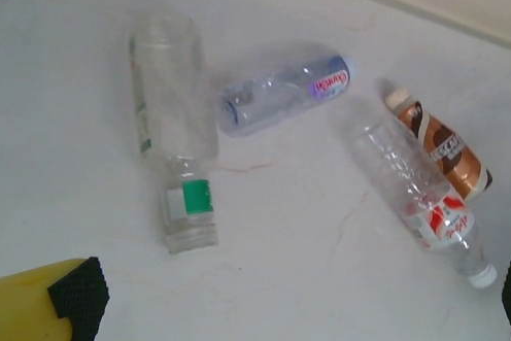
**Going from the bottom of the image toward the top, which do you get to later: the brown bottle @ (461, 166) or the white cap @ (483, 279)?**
the brown bottle

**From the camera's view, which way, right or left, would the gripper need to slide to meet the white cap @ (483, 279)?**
right

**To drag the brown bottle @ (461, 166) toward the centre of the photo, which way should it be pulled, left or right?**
left

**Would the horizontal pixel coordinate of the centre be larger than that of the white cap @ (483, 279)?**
no

